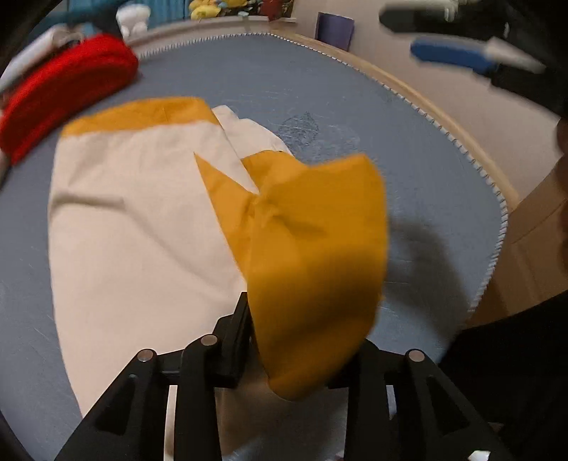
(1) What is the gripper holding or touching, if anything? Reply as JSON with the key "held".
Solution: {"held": "white and orange-yellow fabric"}
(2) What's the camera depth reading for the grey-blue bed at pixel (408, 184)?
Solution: around 34.2 cm
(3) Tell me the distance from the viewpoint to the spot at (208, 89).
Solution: around 43.5 cm
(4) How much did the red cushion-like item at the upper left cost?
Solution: The photo doesn't show its price, so I can't tell.
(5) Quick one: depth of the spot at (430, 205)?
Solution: around 32.8 cm
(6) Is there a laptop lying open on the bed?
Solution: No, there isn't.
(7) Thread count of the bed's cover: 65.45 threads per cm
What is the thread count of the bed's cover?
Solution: 65.45 threads per cm
